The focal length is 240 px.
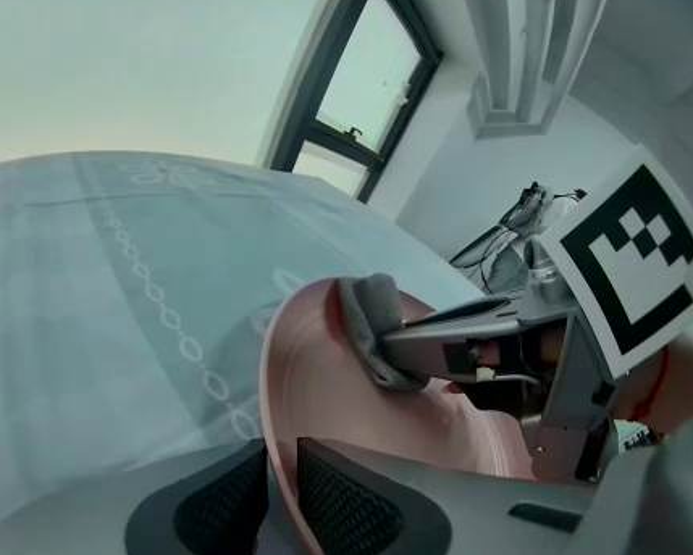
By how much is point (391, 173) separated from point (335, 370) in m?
1.78

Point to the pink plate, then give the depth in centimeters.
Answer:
(383, 421), 14.9 centimeters

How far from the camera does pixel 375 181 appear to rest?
1772 mm

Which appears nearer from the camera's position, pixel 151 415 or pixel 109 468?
pixel 109 468

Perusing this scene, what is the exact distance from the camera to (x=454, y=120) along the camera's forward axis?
1.47 metres

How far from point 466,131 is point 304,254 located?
7.081ft

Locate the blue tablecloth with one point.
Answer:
(7,338)

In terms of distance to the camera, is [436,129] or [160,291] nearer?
[160,291]

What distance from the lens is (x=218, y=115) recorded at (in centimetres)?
73.5

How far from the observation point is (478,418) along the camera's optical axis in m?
0.20

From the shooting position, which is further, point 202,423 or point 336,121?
point 336,121

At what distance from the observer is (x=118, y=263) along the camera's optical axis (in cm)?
13.3

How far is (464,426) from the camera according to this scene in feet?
0.58

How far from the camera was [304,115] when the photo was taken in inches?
37.48

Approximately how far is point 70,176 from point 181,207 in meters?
0.18

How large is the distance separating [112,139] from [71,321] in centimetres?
79.1

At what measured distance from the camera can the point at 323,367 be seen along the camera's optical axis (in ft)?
0.50

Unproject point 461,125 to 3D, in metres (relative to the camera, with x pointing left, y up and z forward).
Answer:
(-0.833, 1.064, 1.618)

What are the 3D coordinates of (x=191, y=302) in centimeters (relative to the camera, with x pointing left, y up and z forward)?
(10.5, -1.5, 14.4)
